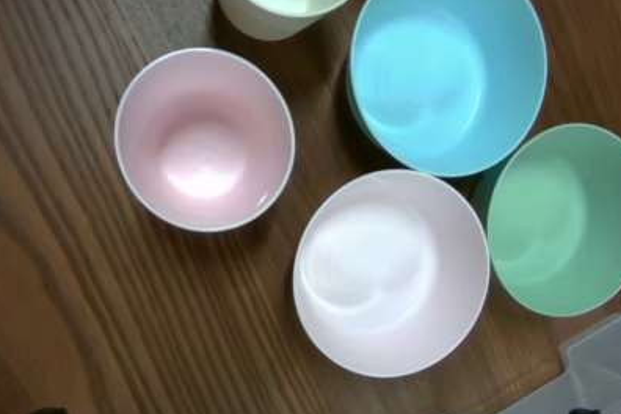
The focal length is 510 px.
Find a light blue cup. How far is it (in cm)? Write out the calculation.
Location: (449, 58)
Edges: (350, 73), (546, 73)
Size in pixels = 546 − 350 = 196 px
Physical size ≈ 11.4 cm
Distance from the camera = focal length × physical size ÷ size in pixels = 510 × 11.4 ÷ 196 = 29.7 cm
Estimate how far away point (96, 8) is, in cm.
27.4
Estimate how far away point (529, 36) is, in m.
0.292
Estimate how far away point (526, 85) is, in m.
0.300
